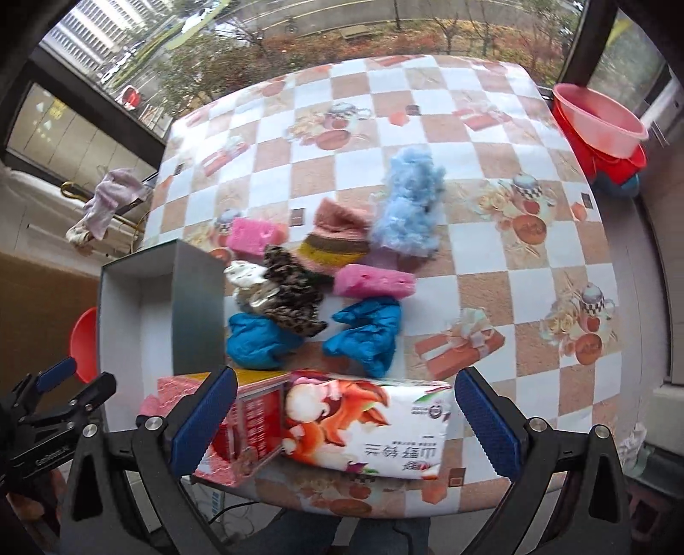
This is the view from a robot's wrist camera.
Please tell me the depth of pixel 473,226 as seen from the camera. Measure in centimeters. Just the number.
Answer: 28.4
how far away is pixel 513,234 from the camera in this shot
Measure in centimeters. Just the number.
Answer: 27.1
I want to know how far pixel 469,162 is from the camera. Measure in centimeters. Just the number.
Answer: 29.6
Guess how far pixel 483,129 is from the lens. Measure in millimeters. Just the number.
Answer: 298
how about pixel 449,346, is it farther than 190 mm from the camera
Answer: Yes.
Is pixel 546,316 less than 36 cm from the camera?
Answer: Yes.
